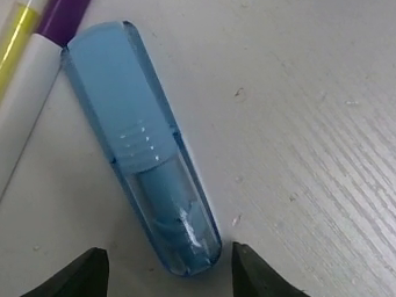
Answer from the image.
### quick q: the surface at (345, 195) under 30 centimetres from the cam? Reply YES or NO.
YES

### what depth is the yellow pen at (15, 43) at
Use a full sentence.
From where the picture was taken, the yellow pen at (15, 43) is about 15.6 centimetres away.

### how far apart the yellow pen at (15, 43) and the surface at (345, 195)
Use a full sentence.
Between the yellow pen at (15, 43) and the surface at (345, 195), the distance is 12.0 centimetres.

